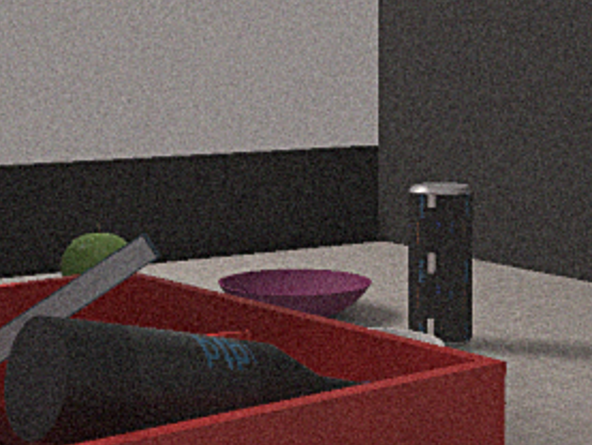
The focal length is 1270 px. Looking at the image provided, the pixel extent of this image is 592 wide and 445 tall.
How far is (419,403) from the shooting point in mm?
668

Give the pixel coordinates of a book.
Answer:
(52, 307)

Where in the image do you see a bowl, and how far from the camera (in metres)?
(300, 285), 1.276 metres

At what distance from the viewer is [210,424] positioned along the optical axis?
58.4 centimetres

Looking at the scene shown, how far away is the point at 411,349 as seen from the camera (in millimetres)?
748

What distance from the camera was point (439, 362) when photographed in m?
0.731

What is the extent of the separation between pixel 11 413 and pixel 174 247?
3.153ft

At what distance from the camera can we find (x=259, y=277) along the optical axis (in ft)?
4.176

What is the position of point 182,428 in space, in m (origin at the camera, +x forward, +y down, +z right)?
(0.576, 0.093, -0.052)

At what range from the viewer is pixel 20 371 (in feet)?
2.009

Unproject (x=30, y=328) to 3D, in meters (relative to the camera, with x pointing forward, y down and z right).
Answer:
(0.611, 0.051, -0.129)

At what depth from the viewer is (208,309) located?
90.7 centimetres

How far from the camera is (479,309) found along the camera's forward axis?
1.241 meters
